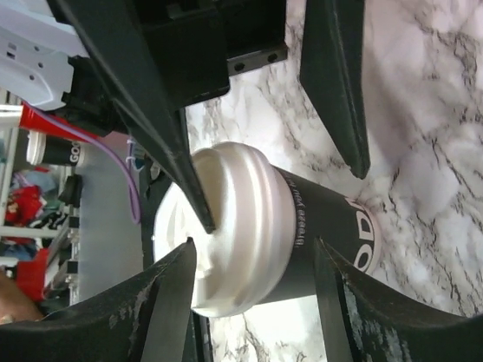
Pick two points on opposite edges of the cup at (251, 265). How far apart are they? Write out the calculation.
True span ≈ 7.4 cm
Edge pixels: (225, 316), (298, 177)
Apparent span = √((298 - 225)² + (316 - 177)²) = 157 px
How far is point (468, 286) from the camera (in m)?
0.179
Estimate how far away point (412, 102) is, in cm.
21.7
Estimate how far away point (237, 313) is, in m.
0.153
